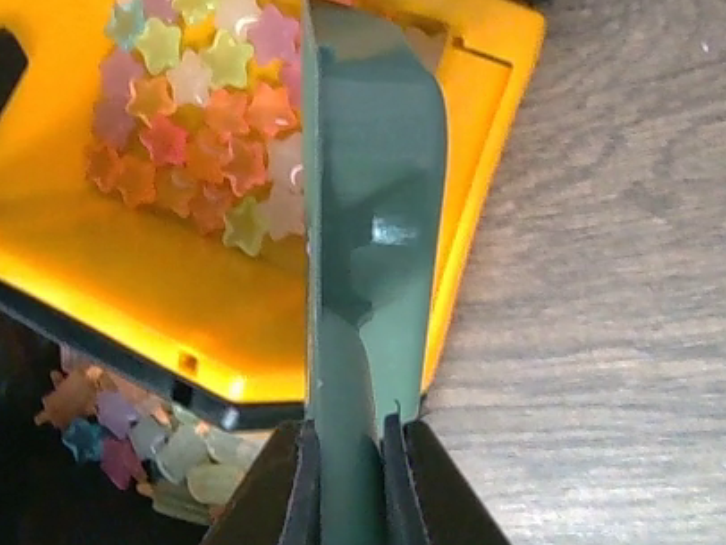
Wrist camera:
* **depth of the spot at pixel (x=276, y=440):** 87 mm
* **the spot at pixel (x=38, y=127) camera depth:** 255 mm
* **lens-to-spot at pixel (x=651, y=313) distance:** 223 mm
* **the spot at pixel (x=533, y=163) depth:** 227 mm
* **closer: the spot at pixel (x=514, y=363) or the spot at pixel (x=42, y=503):** the spot at pixel (x=514, y=363)
* **the spot at pixel (x=540, y=395) depth (from camera):** 243 mm
